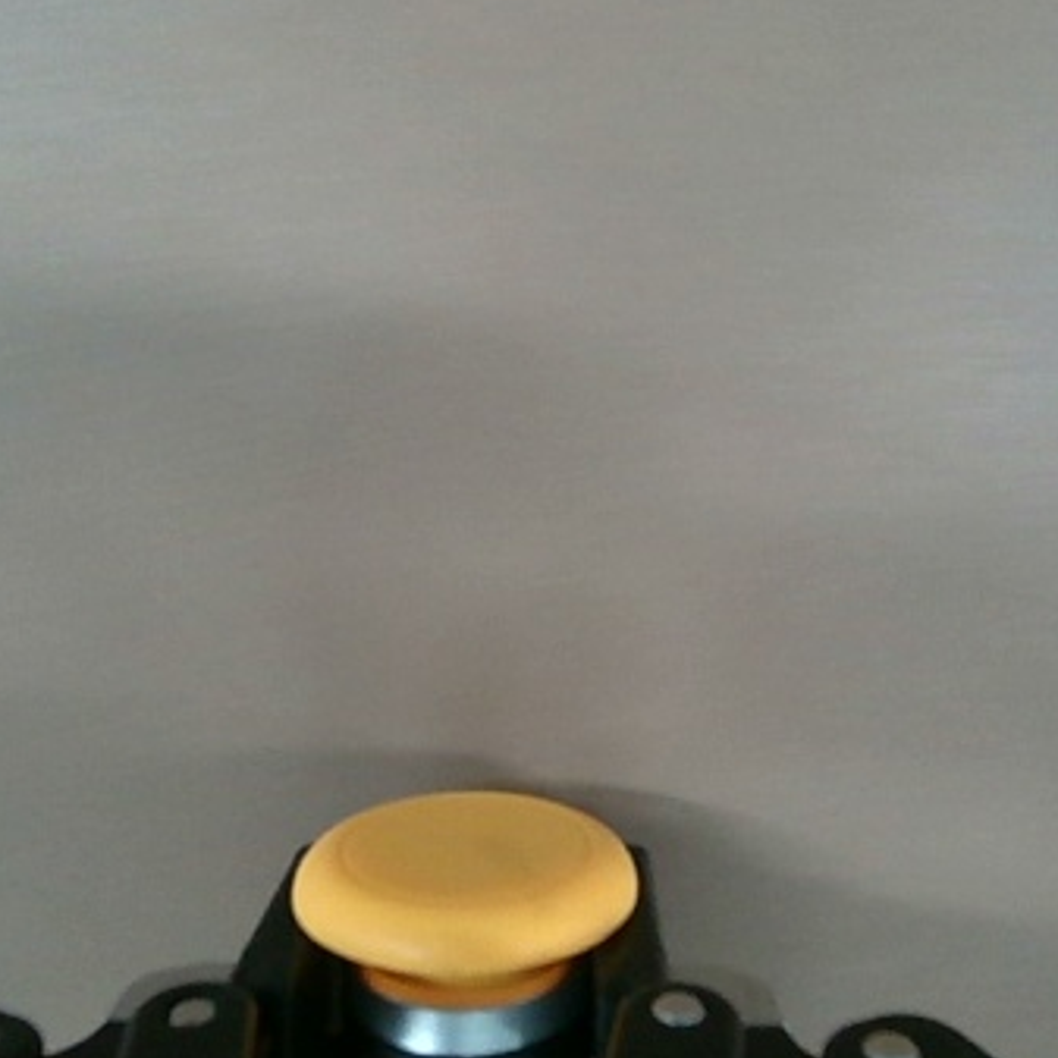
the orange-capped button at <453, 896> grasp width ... 3.8 centimetres
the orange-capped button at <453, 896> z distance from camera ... 12.9 centimetres
